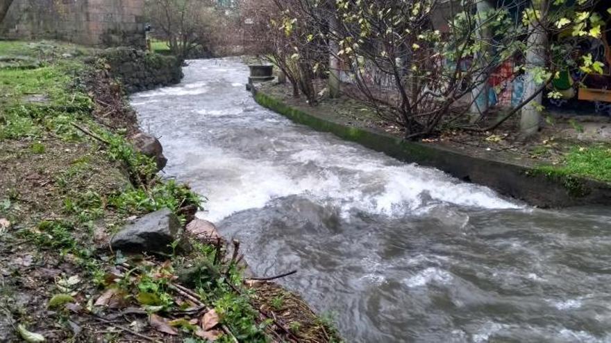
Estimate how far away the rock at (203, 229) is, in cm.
437.9
